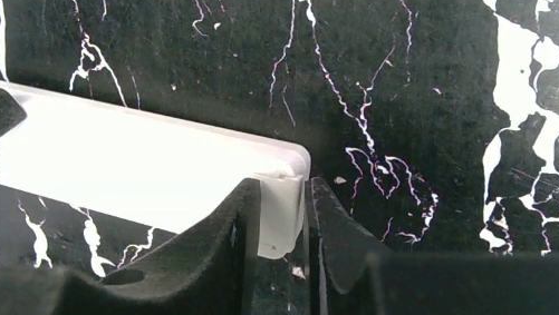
> Under 9 cm from the camera, the spot at pixel (x=41, y=20)?
No
> Give me the range from the camera to the spot at pixel (x=516, y=43).
12.7 cm
> Hey, which is nearer the camera, the spot at pixel (x=503, y=127) or the spot at pixel (x=259, y=275)?
The spot at pixel (x=503, y=127)
> I'd like the distance from the camera to the spot at pixel (x=140, y=166).
16.7 cm
> Estimate the true distance between the spot at pixel (x=516, y=43) and the spot at pixel (x=211, y=81).
9.7 cm
> How far is the spot at pixel (x=382, y=147) from me, looking through this camera?
15.3 cm
> What depth does the camera see the spot at pixel (x=211, y=81) at?
16.8 cm
